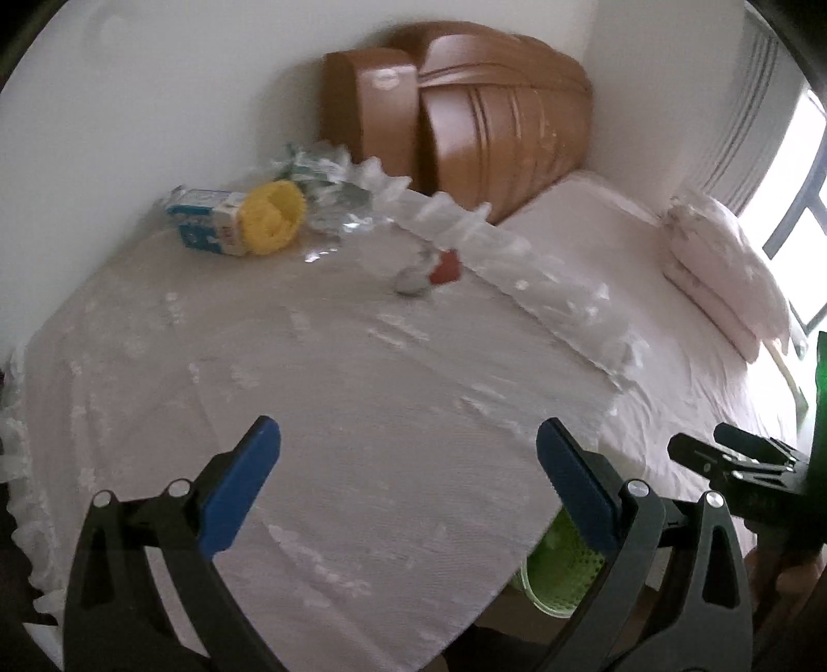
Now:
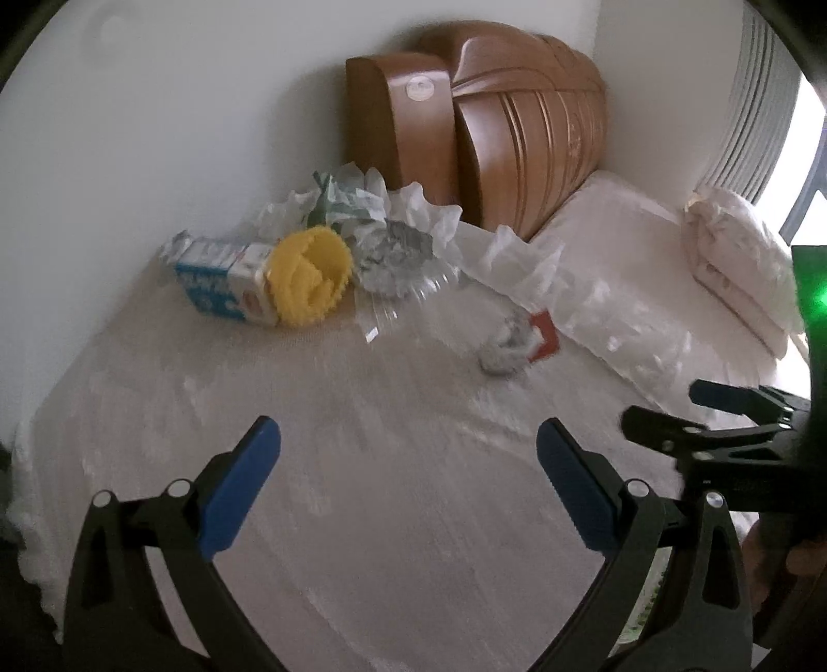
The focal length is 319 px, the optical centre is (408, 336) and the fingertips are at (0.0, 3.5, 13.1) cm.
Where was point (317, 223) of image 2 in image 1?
[282, 178]
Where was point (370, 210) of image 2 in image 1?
[330, 175]
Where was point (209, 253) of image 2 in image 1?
[199, 198]
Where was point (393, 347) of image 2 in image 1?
[328, 270]
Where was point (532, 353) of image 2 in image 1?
[432, 275]
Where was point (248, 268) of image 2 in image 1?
[227, 207]
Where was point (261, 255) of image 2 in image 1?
[238, 199]
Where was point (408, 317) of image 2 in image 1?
[346, 252]
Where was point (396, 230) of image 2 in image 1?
[348, 190]
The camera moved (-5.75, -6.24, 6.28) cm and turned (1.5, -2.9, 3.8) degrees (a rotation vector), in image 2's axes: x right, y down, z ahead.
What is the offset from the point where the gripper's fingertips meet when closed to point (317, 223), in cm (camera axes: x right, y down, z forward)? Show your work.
Match in image 1: (282, 178)
Lens distortion: too large to triangulate
Depth: about 29.8 cm
Right of the camera: about -9.2 cm
Down from the camera: about -11.4 cm
Offset = (right, down, depth) - fingertips = (-9.2, -11.4, 29.8) - (0.0, 3.5, 13.1) = (-9.2, -14.9, 16.7) cm
Would the fingertips close on that exact spot? no
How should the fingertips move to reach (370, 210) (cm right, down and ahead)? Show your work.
Match in image 1: (330, 175)
Lens distortion: too large to triangulate
Depth: about 33.0 cm
Right of the camera: about -4.1 cm
Down from the camera: about -13.8 cm
Offset = (right, down, depth) - fingertips = (-4.1, -13.8, 33.0) - (0.0, 3.5, 13.1) = (-4.1, -17.3, 19.9) cm
Would the fingertips close on that exact spot? no
